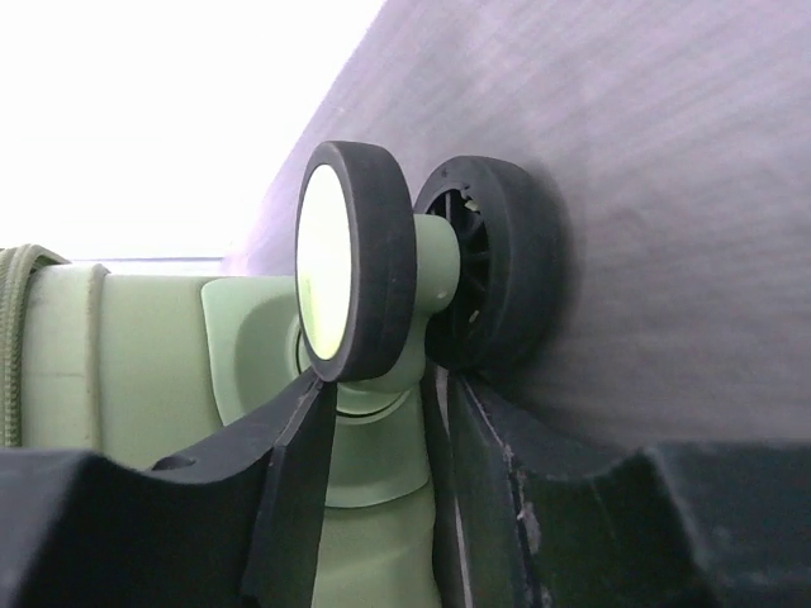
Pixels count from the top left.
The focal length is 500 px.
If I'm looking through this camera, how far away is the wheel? 10 cm
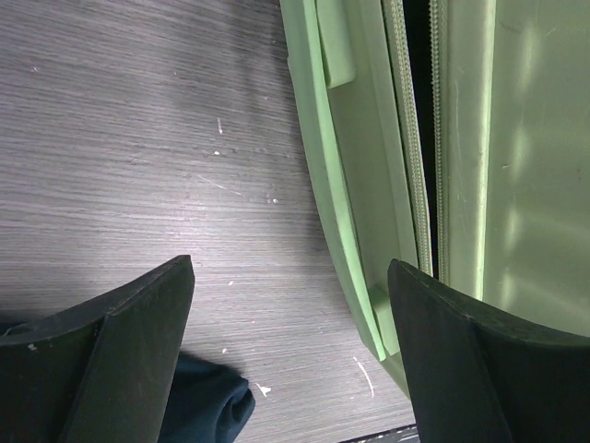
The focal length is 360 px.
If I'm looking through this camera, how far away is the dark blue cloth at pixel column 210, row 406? 27 cm
